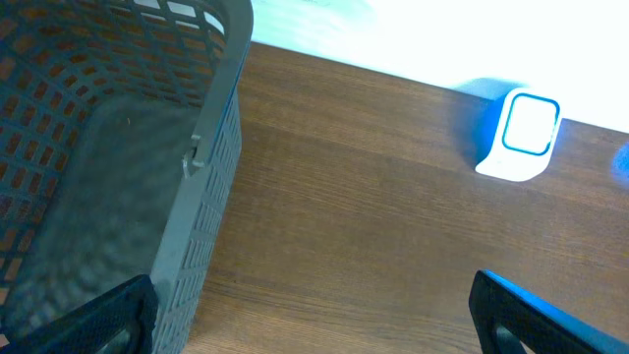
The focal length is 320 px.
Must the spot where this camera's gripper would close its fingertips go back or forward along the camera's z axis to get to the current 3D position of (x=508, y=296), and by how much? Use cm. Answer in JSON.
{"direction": "back", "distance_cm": 1.9}

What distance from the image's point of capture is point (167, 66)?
396 millimetres

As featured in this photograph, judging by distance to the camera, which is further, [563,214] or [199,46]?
[563,214]

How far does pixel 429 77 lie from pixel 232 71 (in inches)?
16.78

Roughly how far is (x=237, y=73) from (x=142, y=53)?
23.0cm

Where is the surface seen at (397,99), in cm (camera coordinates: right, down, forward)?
(14.2, -13.8, 56.0)

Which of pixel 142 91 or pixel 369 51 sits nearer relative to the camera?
pixel 142 91

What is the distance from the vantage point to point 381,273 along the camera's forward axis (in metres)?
0.486

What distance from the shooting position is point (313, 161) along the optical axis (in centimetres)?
52.3

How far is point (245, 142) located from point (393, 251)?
0.294 meters

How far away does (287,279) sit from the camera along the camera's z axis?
1.559ft

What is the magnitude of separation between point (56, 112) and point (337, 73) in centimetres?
42.1

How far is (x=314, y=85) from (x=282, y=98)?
62 mm

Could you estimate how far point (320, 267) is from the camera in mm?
482

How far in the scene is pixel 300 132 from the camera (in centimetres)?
53.4

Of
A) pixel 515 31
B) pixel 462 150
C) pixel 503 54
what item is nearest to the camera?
pixel 515 31

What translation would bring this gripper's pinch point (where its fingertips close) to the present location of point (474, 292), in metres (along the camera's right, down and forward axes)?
(0.047, 0.000, -0.003)

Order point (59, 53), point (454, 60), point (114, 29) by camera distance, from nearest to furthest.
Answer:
1. point (114, 29)
2. point (59, 53)
3. point (454, 60)

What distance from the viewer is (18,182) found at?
1.257 ft

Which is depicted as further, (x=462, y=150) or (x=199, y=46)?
(x=462, y=150)

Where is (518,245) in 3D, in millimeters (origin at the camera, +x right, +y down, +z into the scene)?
(325, 108, 510)

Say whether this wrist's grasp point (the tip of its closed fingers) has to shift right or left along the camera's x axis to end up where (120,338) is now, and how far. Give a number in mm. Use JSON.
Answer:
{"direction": "left", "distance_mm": 51}

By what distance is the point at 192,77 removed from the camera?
0.418 m

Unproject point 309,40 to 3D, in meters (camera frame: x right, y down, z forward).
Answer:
(-0.013, -0.235, 0.542)

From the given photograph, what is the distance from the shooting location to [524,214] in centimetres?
52.3

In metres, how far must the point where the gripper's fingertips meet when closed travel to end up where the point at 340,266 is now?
0.404

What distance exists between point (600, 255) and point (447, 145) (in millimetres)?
301
